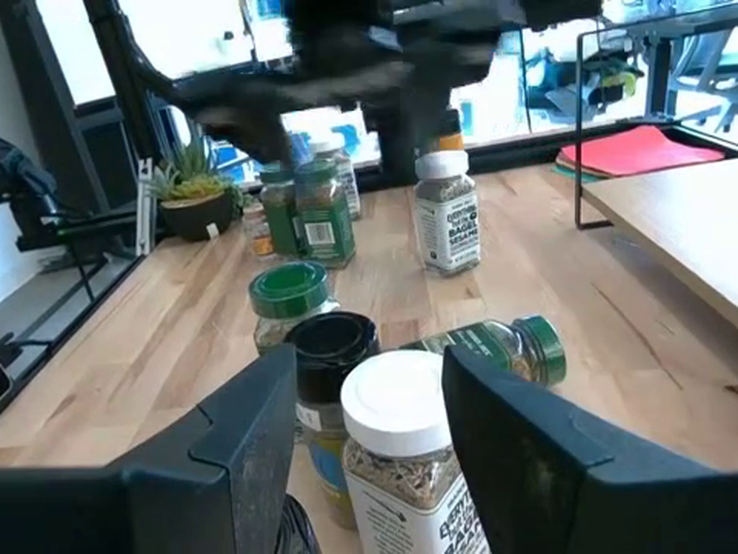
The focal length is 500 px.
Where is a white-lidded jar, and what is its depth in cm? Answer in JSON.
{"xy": [325, 143], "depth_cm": 59.8}
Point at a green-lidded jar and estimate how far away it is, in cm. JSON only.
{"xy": [291, 297], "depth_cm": 26.1}
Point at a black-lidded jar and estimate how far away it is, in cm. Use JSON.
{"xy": [335, 339], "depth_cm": 22.1}
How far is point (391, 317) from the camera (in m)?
0.42
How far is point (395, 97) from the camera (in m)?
0.28
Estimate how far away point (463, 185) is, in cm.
42.9
